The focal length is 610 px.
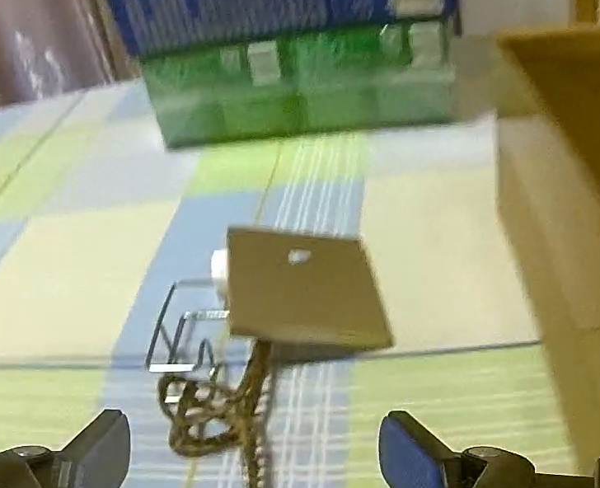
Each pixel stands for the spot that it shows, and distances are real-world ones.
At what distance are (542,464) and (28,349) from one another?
32.1 centimetres

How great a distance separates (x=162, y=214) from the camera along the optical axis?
480 mm

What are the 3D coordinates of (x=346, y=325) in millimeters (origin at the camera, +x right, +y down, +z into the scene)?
(25, 44, 331)

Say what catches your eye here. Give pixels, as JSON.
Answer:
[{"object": "brown braided chain", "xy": [232, 422]}]

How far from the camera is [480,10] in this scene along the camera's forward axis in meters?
1.192

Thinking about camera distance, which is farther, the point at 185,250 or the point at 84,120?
the point at 84,120

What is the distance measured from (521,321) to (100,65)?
1.505 metres

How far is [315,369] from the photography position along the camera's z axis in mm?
329

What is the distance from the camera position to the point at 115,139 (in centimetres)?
60.8

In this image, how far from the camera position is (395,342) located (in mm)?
334

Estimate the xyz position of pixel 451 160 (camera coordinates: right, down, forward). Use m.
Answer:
(0.117, -0.065, 0.467)

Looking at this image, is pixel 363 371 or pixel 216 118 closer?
pixel 363 371

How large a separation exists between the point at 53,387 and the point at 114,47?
132.7 cm

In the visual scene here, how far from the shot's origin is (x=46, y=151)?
0.621 m

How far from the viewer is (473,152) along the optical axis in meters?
0.471

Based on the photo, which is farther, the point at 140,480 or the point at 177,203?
the point at 177,203

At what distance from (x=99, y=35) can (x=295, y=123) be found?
120.5cm

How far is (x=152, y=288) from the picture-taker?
0.410 metres
